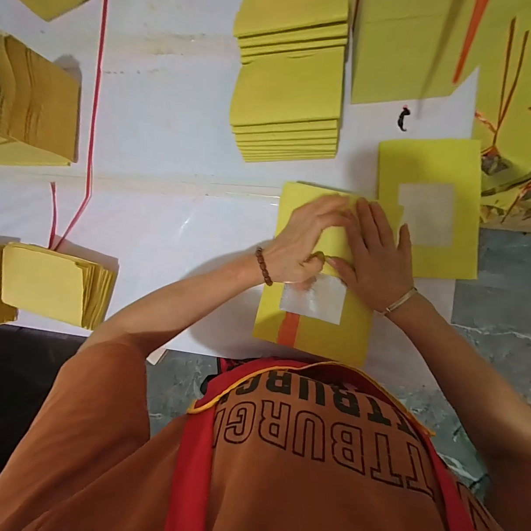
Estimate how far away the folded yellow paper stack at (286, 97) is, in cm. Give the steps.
Endpoints: (230, 104), (342, 104)
Actual size ≈ 18.1 cm
Apparent size = 342 - 230 = 112 px
Focal length ≈ 250 px
Distance from the camera = focal length × actual size / apparent size = 250 × 18.1 / 112 = 40.4 cm
